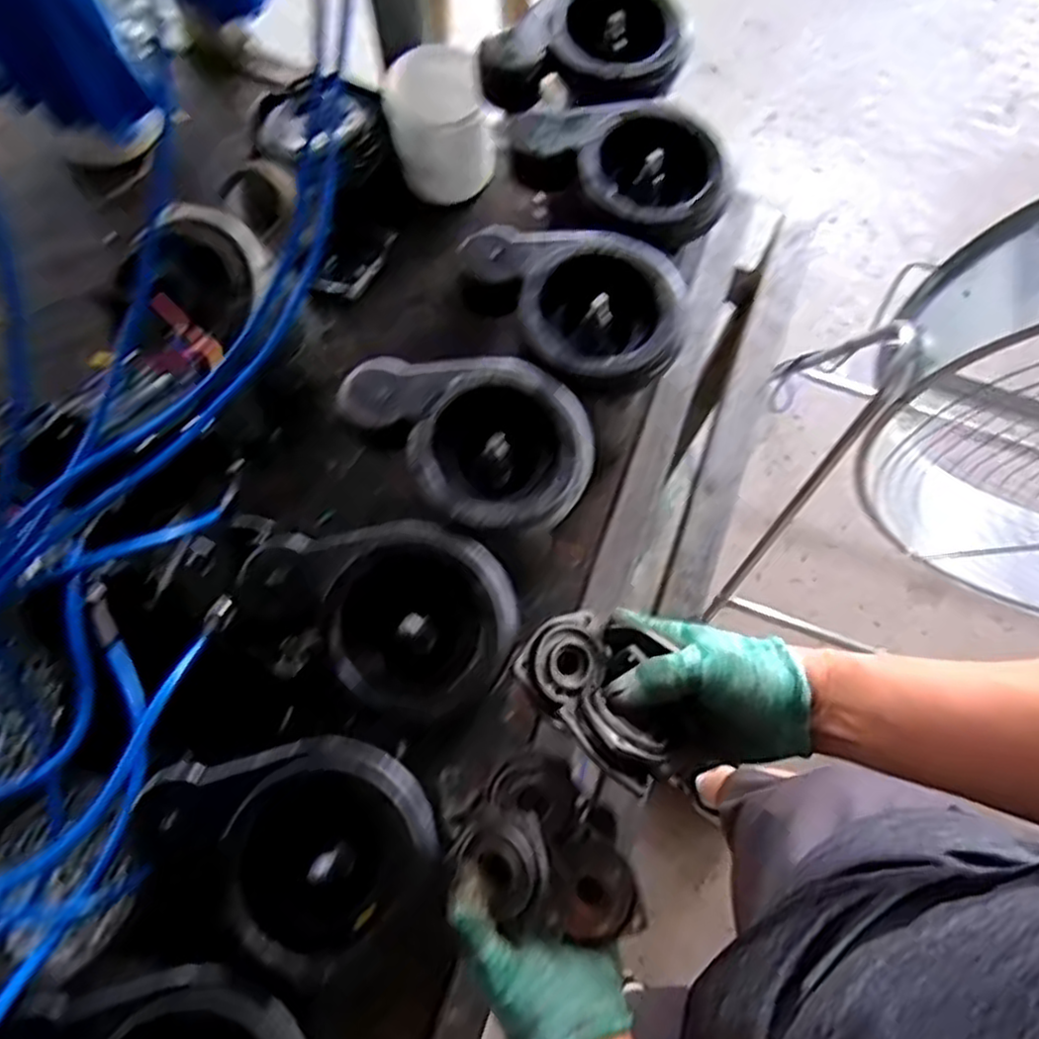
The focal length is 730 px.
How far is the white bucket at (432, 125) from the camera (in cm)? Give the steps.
Edges: (419, 45), (458, 204)
Physical size ≈ 15.8 cm
Apparent size = √((458 − 419)² + (204 − 45)²) = 164 px
Distance = focal length × physical size ÷ apparent size = 730 × 15.8 ÷ 164 = 70.3 cm
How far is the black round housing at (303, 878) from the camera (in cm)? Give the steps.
Edges: (163, 768), (353, 958)
Physical size ≈ 15.4 cm
Apparent size = √((353 − 163)² + (958 − 768)²) = 269 px
Distance = focal length × physical size ÷ apparent size = 730 × 15.4 ÷ 269 = 41.8 cm
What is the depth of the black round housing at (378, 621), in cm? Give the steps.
Edges: (239, 614), (520, 615)
Physical size ≈ 17.7 cm
Apparent size = √((520 − 239)² + (615 − 614)²) = 281 px
Distance = focal length × physical size ÷ apparent size = 730 × 17.7 ÷ 281 = 46.0 cm
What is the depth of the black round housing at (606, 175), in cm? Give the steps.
Edges: (506, 136), (730, 193)
Physical size ≈ 17.9 cm
Apparent size = √((730 − 506)² + (193 − 136)²) = 231 px
Distance = focal length × physical size ÷ apparent size = 730 × 17.9 ÷ 231 = 56.6 cm
